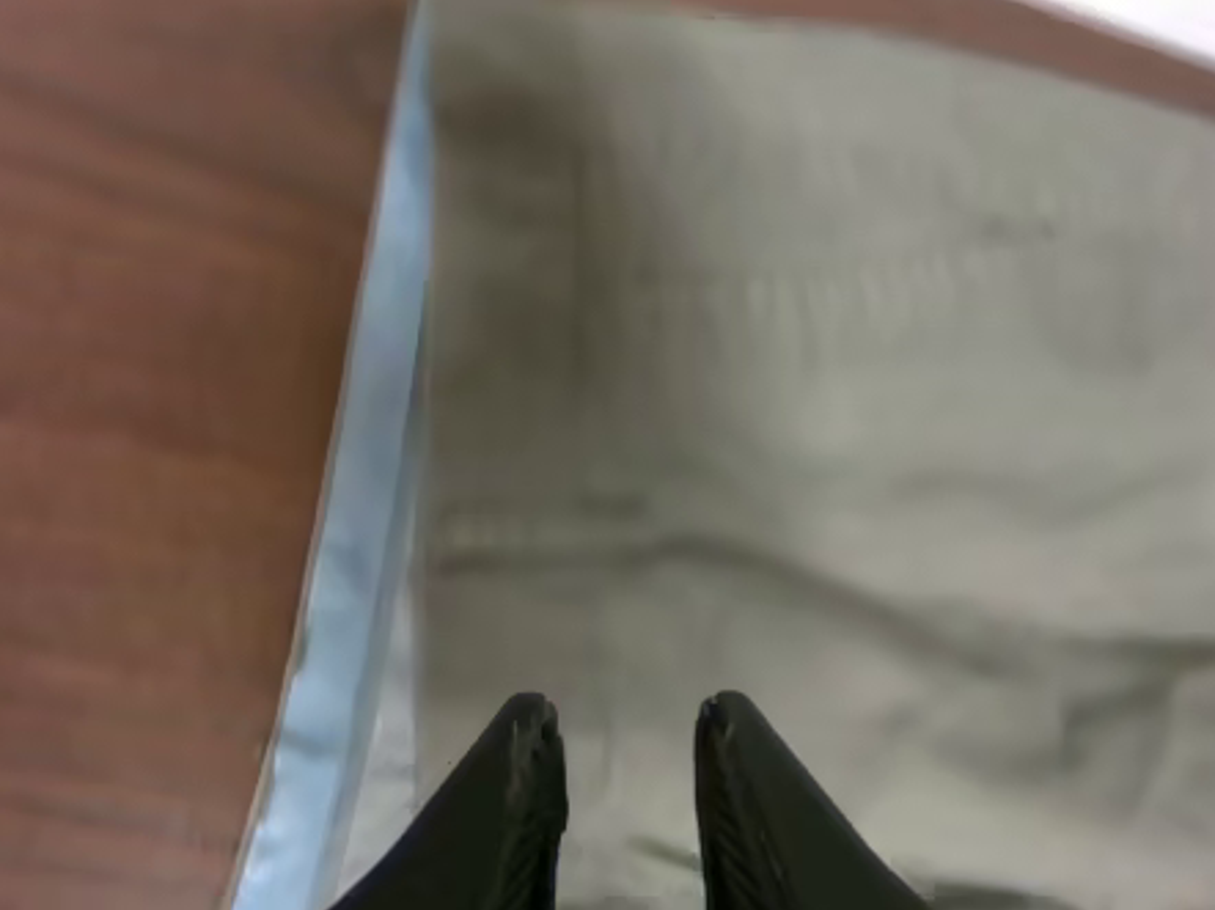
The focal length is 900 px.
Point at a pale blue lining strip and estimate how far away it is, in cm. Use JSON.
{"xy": [342, 614], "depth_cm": 20.0}
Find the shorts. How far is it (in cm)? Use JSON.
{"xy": [903, 367], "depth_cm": 26.0}
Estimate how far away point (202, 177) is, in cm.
21.7
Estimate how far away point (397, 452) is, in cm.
21.3
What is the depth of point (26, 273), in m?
0.20
